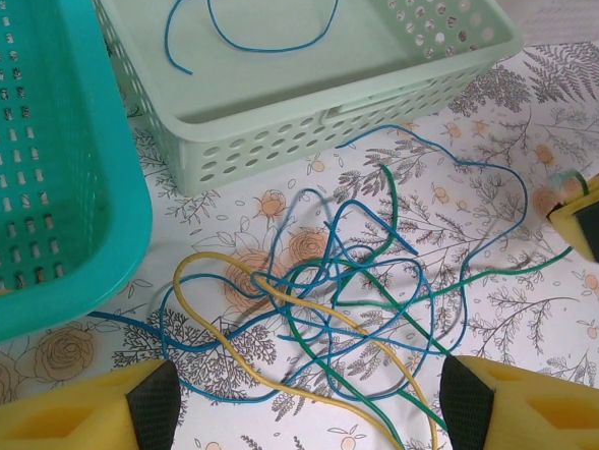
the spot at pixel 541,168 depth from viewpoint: 35 centimeters
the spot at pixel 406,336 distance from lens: 25 centimeters
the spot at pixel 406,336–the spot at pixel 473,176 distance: 15 centimeters
